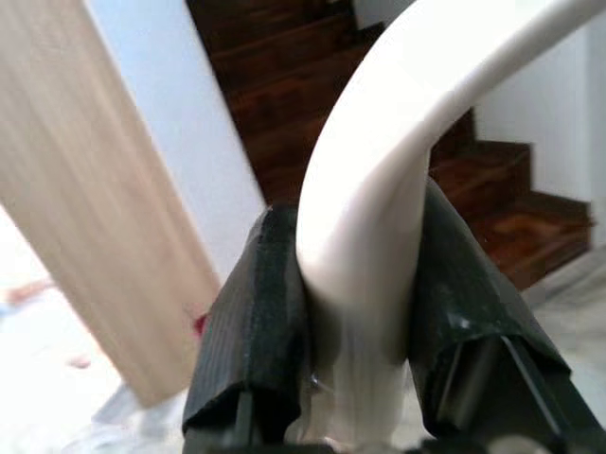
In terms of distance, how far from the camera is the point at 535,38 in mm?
73

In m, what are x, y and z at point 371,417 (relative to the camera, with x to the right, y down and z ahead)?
(0.016, 0.043, 0.084)

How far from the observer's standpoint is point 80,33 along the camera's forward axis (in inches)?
36.70

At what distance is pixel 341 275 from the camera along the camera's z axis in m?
0.06

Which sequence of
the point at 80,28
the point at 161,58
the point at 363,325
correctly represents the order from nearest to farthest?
the point at 363,325, the point at 161,58, the point at 80,28

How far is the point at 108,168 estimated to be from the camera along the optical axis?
101.4 cm

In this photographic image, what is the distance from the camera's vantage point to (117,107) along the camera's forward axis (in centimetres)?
98.8

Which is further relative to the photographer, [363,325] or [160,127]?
[160,127]

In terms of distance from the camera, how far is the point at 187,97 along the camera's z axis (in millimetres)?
666

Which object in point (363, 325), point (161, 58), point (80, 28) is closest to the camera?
point (363, 325)

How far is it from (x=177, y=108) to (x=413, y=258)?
0.68 metres

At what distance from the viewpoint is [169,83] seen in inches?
25.63

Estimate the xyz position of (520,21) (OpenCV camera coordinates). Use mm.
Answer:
(41, -37, 72)

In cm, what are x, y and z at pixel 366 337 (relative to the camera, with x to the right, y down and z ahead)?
(1.1, 2.0, 6.6)

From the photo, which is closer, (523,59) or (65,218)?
(523,59)

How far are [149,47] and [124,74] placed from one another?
0.194 feet

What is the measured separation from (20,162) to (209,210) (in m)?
0.58

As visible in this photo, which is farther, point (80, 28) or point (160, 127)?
point (80, 28)

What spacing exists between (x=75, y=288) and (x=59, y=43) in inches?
25.02

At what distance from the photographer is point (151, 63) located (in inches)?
24.92

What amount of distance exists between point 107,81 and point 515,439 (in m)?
1.11

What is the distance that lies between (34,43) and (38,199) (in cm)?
37.2

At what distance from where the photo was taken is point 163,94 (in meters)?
0.65
